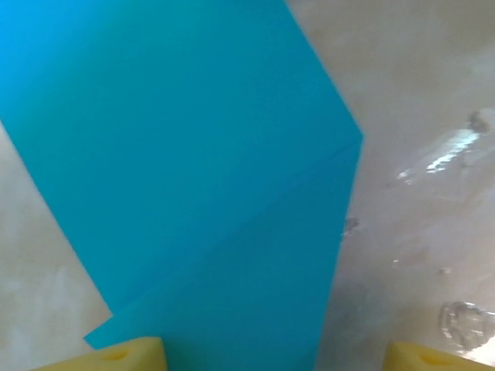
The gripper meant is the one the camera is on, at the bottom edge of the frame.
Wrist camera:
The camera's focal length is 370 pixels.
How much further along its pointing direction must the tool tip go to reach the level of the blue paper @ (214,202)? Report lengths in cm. 3.8 cm or so.
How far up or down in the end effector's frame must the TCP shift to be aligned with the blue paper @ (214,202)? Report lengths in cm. Move 2.7 cm up.
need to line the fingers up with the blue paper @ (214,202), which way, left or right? Going by the photo, left.
